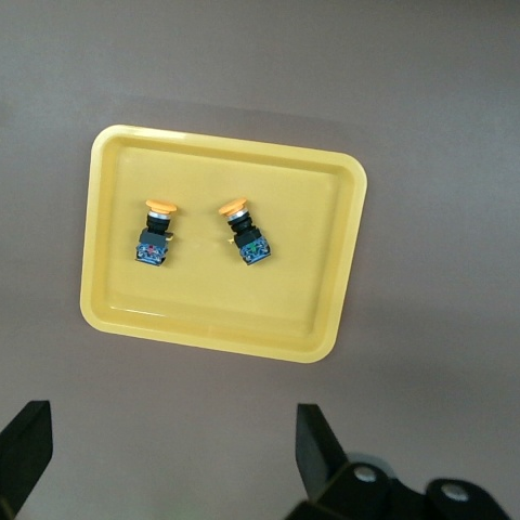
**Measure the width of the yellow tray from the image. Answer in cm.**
I'd put it at 33.3 centimetres.

